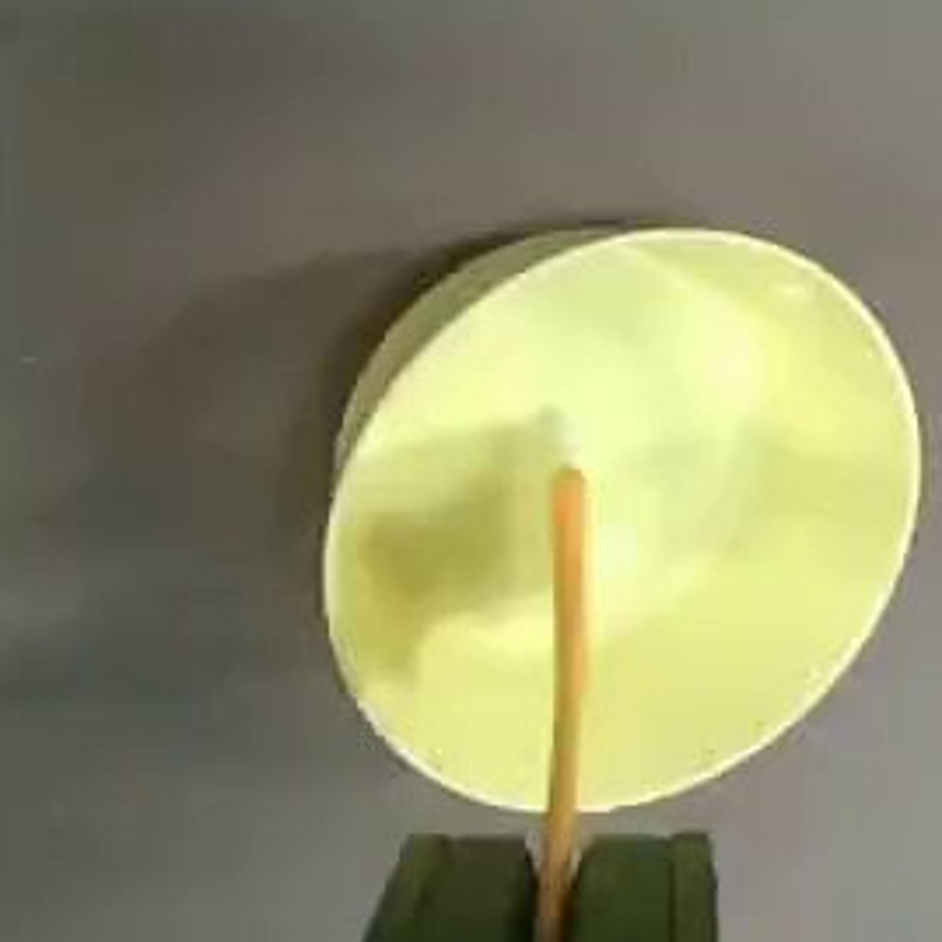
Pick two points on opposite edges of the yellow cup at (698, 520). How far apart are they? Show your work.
Actual size ≈ 11.4 cm
Endpoints: (330, 520), (912, 520)
Size in the image = 912 - 330 = 582 px
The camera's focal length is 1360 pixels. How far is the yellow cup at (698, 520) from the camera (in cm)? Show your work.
Depth = focal length * actual size / size in the image = 1360 * 11.4 / 582 = 26.6 cm
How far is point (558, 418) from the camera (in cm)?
27.9
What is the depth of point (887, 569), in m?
0.277
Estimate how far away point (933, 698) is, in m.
0.365
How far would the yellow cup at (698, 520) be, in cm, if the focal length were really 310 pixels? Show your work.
Depth = focal length * actual size / size in the image = 310 * 11.4 / 582 = 6.1 cm
